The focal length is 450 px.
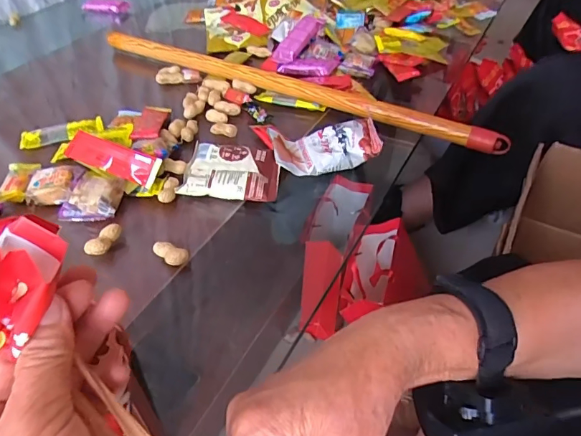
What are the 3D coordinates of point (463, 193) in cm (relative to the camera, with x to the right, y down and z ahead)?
(32.0, -4.6, 82.7)

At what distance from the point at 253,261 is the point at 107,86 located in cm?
55.5

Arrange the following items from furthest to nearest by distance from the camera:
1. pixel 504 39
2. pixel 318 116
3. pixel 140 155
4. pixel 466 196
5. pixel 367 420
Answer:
pixel 504 39 > pixel 466 196 > pixel 318 116 > pixel 140 155 > pixel 367 420

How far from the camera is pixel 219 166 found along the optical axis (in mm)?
489

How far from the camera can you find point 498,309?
264mm

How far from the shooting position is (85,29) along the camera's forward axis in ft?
3.02

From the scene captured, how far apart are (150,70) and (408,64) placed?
398 mm

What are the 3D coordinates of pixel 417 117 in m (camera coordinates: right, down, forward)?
(0.157, -0.123, 0.550)

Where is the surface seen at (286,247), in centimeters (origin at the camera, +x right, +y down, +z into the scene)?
(-0.8, 5.9, 90.4)

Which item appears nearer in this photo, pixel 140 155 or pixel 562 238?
pixel 140 155

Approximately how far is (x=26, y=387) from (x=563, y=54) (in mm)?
778

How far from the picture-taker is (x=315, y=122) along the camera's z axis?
60.9cm

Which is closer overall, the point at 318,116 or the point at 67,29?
the point at 318,116

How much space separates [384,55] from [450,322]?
52.7cm

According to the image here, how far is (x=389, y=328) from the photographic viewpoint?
236mm

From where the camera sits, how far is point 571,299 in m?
0.28

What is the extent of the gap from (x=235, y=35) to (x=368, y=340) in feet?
2.06

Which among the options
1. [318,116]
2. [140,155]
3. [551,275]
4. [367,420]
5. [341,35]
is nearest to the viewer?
[367,420]

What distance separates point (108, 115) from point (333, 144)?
80.3cm

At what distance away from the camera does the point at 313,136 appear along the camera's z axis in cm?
52.2

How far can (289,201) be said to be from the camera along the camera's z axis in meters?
0.89

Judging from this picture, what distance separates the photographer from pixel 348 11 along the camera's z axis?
72.7 centimetres

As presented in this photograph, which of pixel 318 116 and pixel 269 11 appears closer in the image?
pixel 318 116
